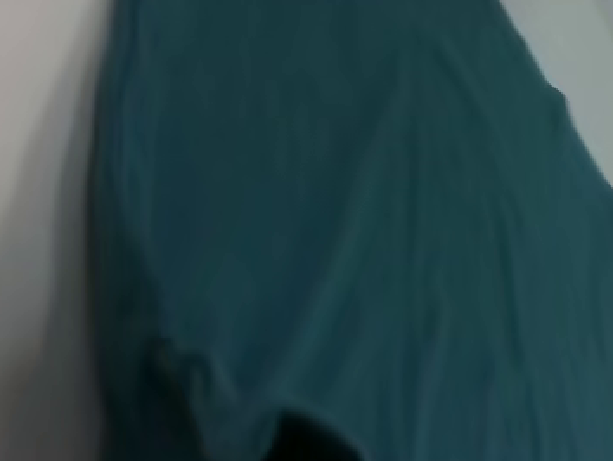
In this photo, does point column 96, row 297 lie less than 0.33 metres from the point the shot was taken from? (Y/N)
Y
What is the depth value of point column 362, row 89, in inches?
17.3 inches
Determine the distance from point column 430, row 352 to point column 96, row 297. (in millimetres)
190 millimetres
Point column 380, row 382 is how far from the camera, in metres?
0.374 metres
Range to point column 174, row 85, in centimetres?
31.1 centimetres
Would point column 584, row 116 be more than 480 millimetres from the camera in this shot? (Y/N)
Y
